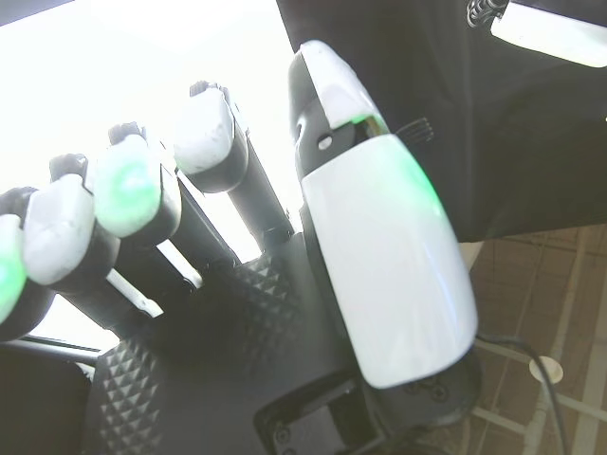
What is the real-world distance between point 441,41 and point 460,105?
5.62 inches

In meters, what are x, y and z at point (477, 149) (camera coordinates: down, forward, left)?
(-0.257, 0.748, -0.391)

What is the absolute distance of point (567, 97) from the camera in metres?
0.596

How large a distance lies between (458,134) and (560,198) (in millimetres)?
328

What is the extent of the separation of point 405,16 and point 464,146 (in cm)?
32.3

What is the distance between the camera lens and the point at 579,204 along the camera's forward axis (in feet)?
2.550

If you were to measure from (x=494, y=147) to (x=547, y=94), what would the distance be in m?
0.145

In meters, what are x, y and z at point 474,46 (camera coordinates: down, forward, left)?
(-0.397, 0.580, -0.302)

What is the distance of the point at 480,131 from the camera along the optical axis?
0.708 meters

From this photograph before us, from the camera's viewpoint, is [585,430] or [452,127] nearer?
[452,127]

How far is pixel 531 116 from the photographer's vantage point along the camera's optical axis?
0.646 meters

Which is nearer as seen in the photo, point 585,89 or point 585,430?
point 585,89

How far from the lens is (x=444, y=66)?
622 millimetres

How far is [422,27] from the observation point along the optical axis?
576 millimetres

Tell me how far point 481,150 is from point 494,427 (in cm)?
199.7

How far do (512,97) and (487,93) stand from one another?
0.161ft

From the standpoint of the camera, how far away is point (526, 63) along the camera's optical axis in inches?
22.73

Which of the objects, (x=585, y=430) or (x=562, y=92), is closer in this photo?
(x=562, y=92)

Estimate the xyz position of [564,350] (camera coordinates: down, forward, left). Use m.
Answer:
(0.614, 1.966, -1.607)

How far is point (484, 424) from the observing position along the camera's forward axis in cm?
204.1

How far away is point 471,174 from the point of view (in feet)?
2.688
